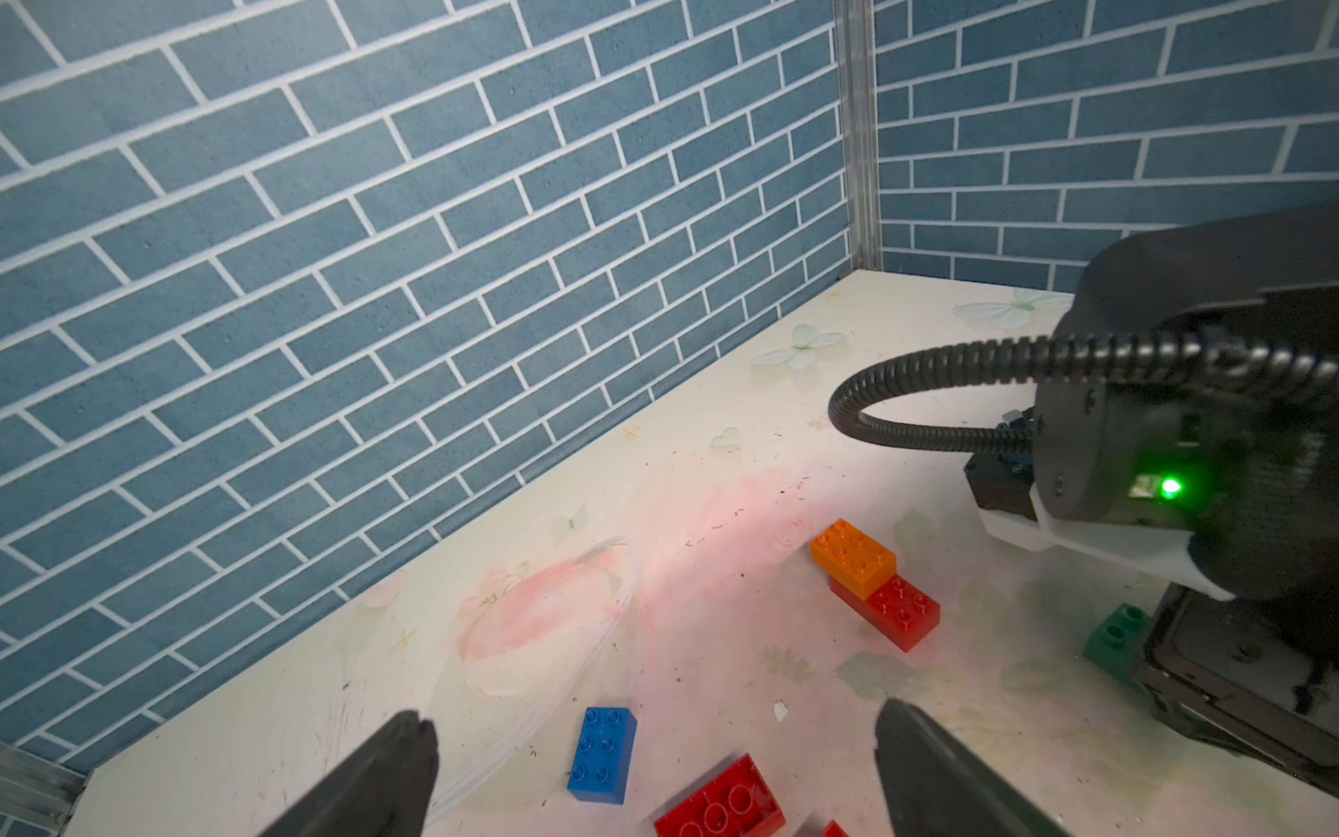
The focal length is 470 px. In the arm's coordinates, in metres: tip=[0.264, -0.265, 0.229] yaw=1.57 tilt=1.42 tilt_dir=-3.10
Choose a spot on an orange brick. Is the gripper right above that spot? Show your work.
Orange brick: pixel (848, 553)
Going straight down, the gripper lands: below the picture
Gap right in the picture ≈ 0.086 m
Gap up in the picture ≈ 0.172 m
Picture right, in the arm's axes = (cos(yaw), sin(yaw)) = (cos(1.57), sin(1.57)) = (0.001, 1.000)
Picture up, in the arm's axes = (-sin(yaw), cos(yaw)) = (-1.000, 0.001)
Move = gap right × picture right + gap up × picture up = 0.086 × (0.001, 1.000) + 0.172 × (-1.000, 0.001) = (-0.172, 0.086) m
Goal = tip + move = (0.264, -0.265) + (-0.172, 0.086) = (0.092, -0.179) m
Length of the move = √((-0.172)² + 0.086²) = 0.192 m
Lined up (within 0.02 m)? 0.192 ≥ 0.02, so no
